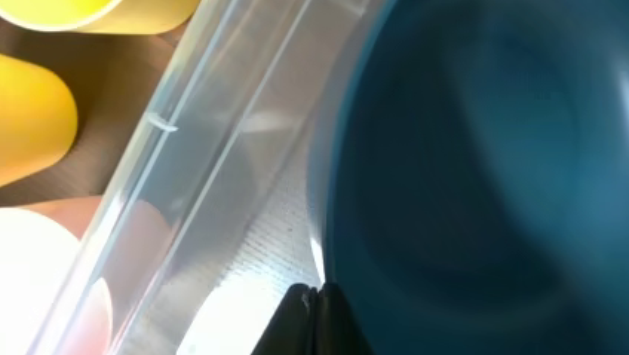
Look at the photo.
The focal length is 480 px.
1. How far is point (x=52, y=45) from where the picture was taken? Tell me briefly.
The camera is separated from point (x=52, y=45) by 25.3 cm.
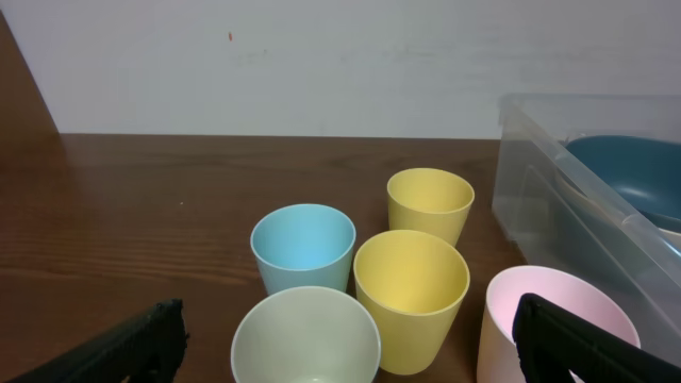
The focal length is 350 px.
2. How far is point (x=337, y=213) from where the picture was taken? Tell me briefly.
The camera is separated from point (x=337, y=213) by 27.3 cm.
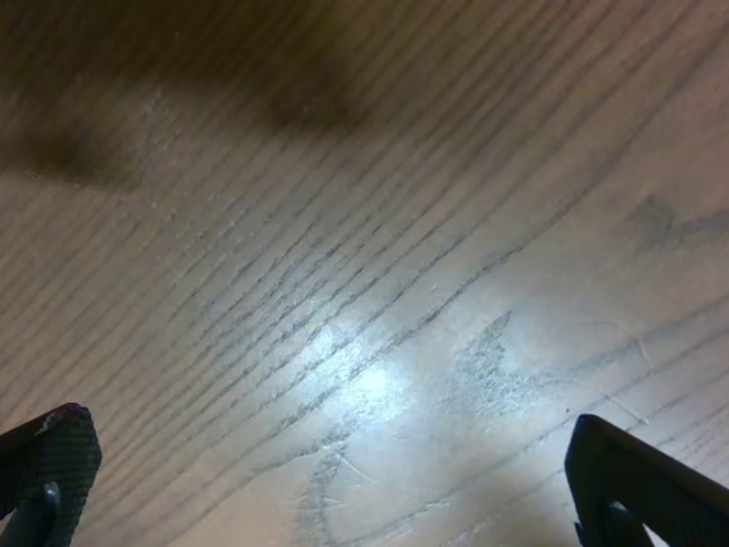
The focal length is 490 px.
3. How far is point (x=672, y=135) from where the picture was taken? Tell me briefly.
The camera is separated from point (x=672, y=135) by 15.4 cm.
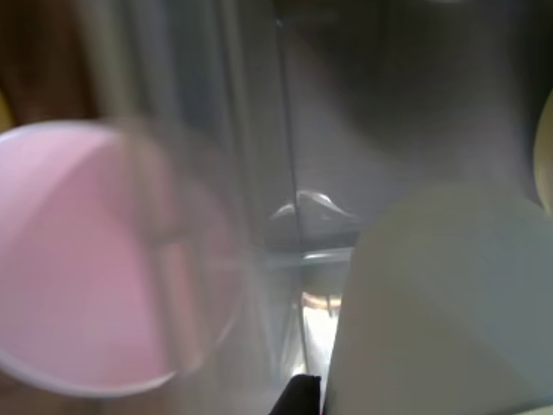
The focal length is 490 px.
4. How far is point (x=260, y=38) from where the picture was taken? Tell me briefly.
The camera is separated from point (x=260, y=38) by 18.7 cm.
